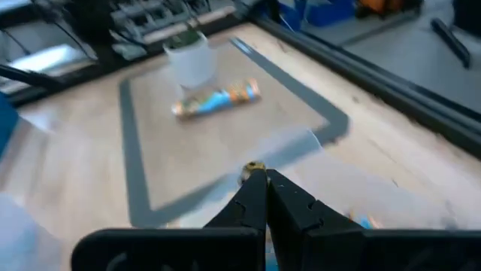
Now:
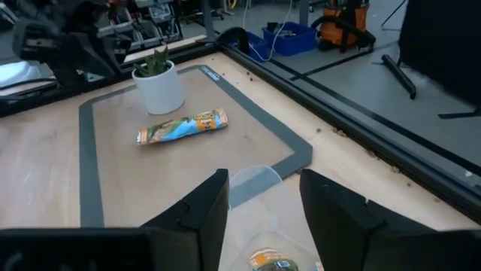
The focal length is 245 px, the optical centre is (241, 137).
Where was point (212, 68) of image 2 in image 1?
[243, 40]
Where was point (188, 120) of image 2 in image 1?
[221, 92]
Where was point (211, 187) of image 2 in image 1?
on the gripper
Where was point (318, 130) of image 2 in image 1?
[355, 99]
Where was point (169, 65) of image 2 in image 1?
[200, 38]
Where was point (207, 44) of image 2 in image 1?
[237, 16]
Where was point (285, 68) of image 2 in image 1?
[318, 39]
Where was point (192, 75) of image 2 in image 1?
[223, 48]
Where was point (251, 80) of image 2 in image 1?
[284, 50]
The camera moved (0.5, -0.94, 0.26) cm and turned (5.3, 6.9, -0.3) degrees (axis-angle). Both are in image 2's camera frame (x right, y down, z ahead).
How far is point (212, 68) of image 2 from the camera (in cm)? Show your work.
Match in image 1: (243, 40)
Lens distortion: small
Corrected for the turn = (243, 40) rotated by (-5.3, -6.9, 0.3) degrees = (214, 65)
Disparity in y = 65 - 68 = -3 px, too small to triangulate
Depth by eye ≈ 57.8 cm
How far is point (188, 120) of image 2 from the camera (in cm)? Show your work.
Match in image 1: (221, 92)
Lens distortion: small
Corrected for the turn = (221, 92) rotated by (-5.3, -6.9, 0.3) degrees = (191, 114)
Disparity in y = 114 - 120 = -6 px, too small to triangulate
Depth by eye ≈ 37.9 cm
